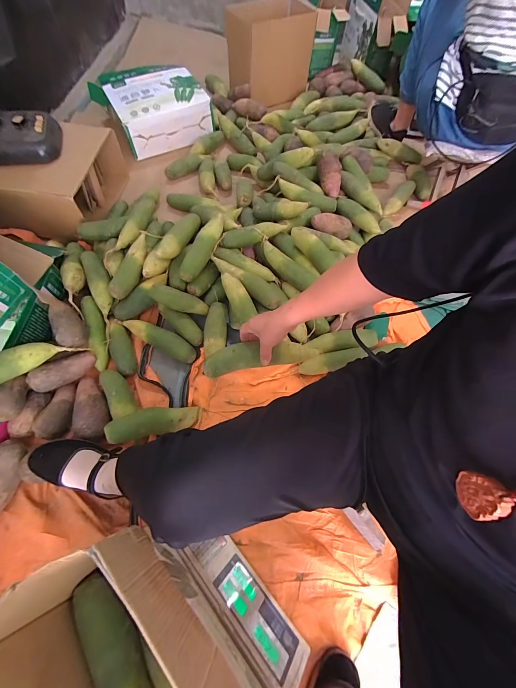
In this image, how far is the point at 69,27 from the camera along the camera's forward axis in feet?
4.202

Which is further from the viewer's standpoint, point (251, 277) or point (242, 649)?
point (251, 277)

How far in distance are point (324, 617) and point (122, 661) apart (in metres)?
0.372

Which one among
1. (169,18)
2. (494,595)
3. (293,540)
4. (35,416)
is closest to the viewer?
(494,595)

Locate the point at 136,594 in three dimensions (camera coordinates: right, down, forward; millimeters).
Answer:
(-119, 246, 282)

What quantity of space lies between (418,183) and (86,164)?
1.192m

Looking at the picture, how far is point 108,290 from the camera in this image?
2.470ft

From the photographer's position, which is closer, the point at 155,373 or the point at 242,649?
the point at 242,649

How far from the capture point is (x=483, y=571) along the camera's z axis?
26.4 cm

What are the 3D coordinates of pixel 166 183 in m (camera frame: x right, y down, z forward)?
(-0.382, -0.668, 1.197)

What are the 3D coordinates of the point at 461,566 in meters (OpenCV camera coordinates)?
(0.200, 0.219, 0.282)

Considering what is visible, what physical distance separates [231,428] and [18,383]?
0.603 m

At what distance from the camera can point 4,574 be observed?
1.823ft

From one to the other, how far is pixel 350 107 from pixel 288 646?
1.846m

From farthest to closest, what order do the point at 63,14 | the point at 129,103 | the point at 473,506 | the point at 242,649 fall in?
1. the point at 63,14
2. the point at 129,103
3. the point at 242,649
4. the point at 473,506

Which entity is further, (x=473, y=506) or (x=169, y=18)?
(x=169, y=18)

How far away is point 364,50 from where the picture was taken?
1.415 meters

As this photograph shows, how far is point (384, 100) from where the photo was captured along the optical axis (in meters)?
1.429

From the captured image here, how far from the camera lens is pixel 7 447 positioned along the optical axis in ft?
2.004

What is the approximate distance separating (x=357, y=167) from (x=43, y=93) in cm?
137.2

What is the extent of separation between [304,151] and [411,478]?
106.7cm

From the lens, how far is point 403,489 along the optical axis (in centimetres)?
30.5

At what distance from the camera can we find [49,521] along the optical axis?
0.595 meters
